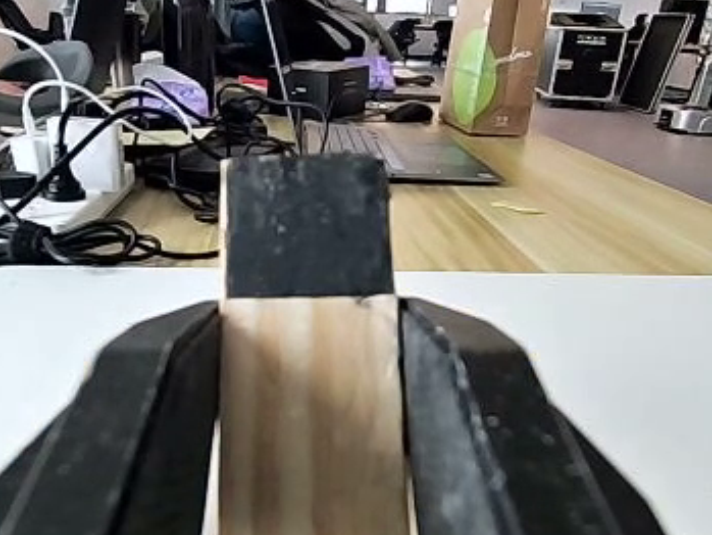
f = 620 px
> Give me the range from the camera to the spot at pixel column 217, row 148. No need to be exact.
~73 centimeters
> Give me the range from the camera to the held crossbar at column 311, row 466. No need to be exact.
~9 centimeters
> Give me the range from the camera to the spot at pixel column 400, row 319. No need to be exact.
~10 centimeters
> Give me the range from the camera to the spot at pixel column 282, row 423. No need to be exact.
~9 centimeters
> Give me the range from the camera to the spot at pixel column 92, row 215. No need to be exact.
~51 centimeters
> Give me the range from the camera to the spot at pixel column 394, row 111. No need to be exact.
~126 centimeters
